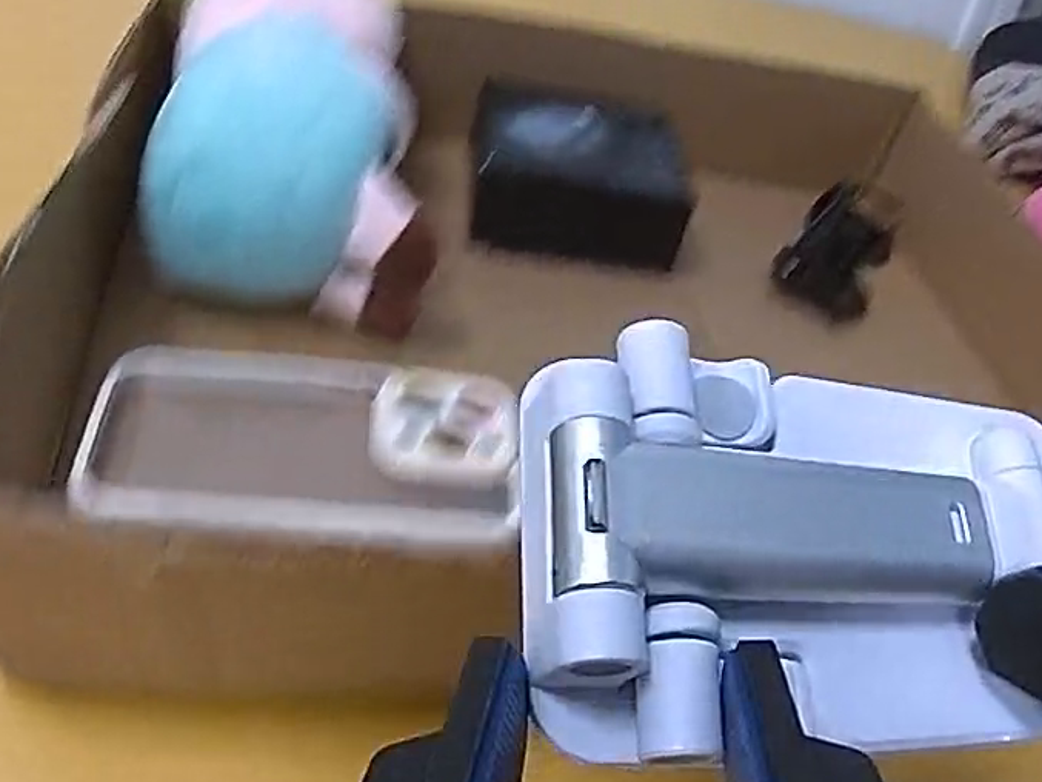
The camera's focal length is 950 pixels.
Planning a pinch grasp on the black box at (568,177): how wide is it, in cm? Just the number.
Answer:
10.3
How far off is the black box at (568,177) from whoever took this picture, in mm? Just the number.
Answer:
413
